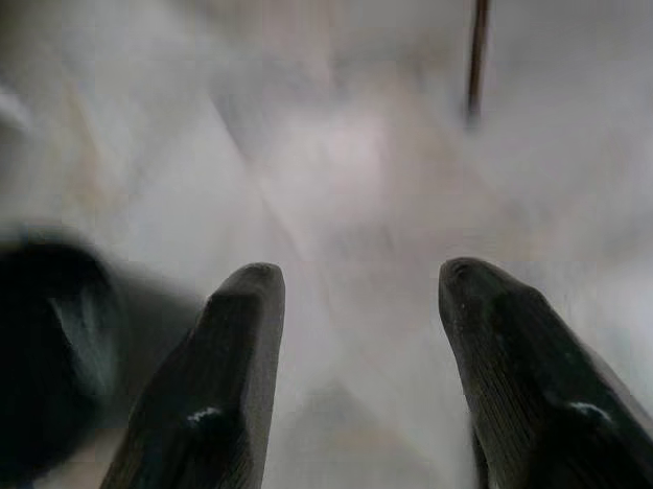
Quick one: depth of pixel column 359, row 414?

about 642 mm

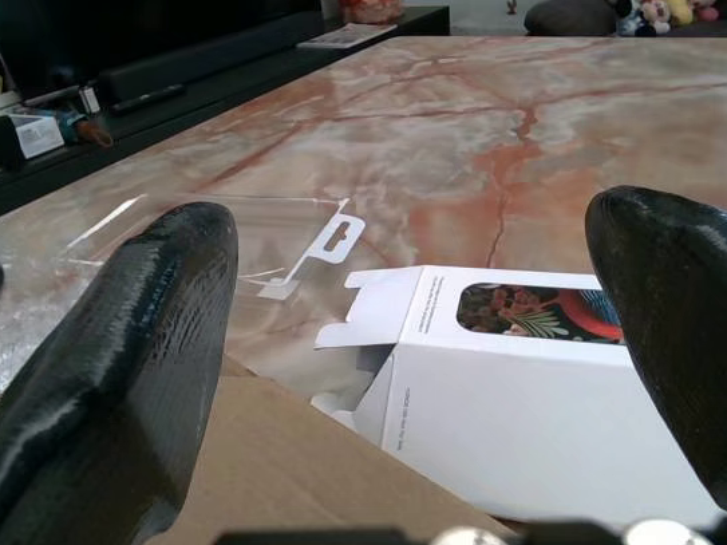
Quick one: depth of pixel column 224, row 324?

about 91 mm

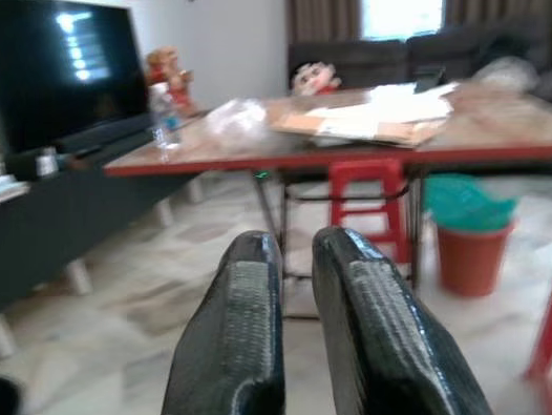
Quick one: depth of pixel column 388, row 306?

about 65 mm

